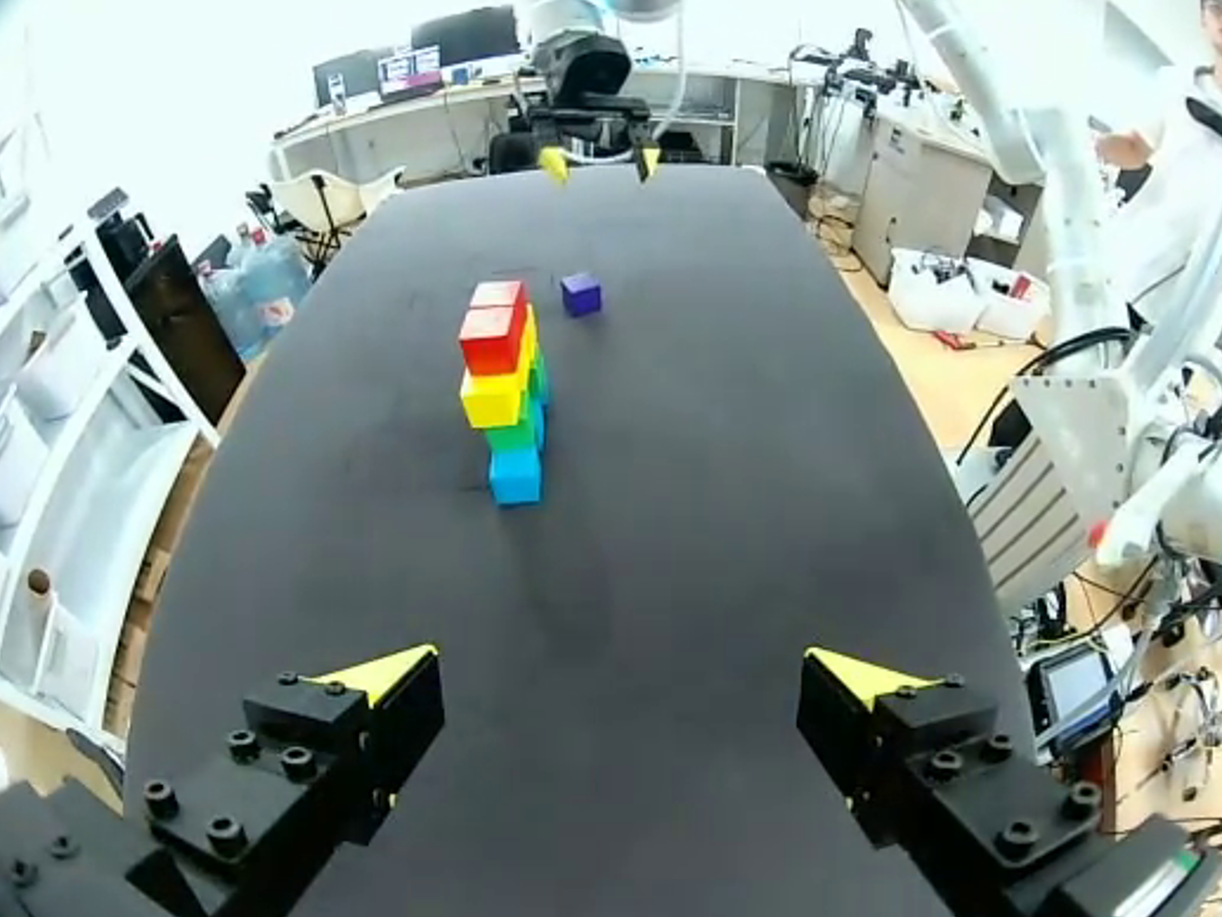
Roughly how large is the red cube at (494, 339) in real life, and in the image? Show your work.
True span ≈ 3.7 cm
Edges: (459, 339), (521, 339)
Span in the image = 521 - 459 = 62 px
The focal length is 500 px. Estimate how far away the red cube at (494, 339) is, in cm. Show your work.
Distance = focal length * true span / span in the image = 500 * 3.7 / 62 = 29.8 cm
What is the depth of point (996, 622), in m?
0.275
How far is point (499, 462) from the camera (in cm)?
32.7
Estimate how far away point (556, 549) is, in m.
0.329
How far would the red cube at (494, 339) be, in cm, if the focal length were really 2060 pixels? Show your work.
Distance = focal length * true span / span in the image = 2060 * 3.7 / 62 = 122.9 cm
